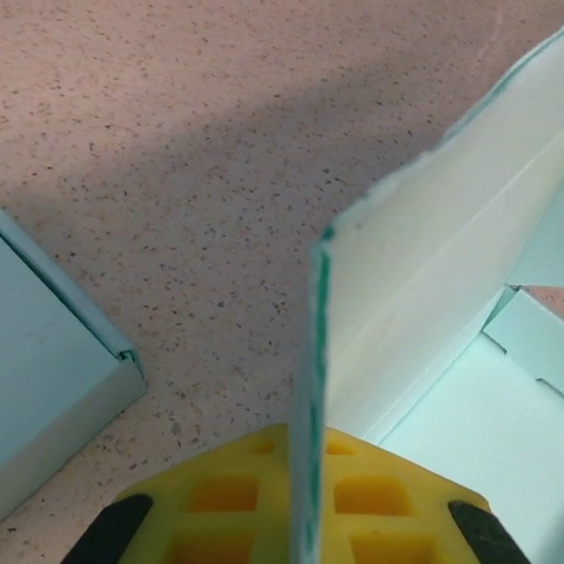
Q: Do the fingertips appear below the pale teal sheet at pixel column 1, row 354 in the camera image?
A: Yes.
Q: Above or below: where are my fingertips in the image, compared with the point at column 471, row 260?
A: Below.
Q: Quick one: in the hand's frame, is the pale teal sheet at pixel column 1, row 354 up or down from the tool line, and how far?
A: Down by 25 mm.
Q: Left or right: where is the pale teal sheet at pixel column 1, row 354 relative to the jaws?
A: Left.
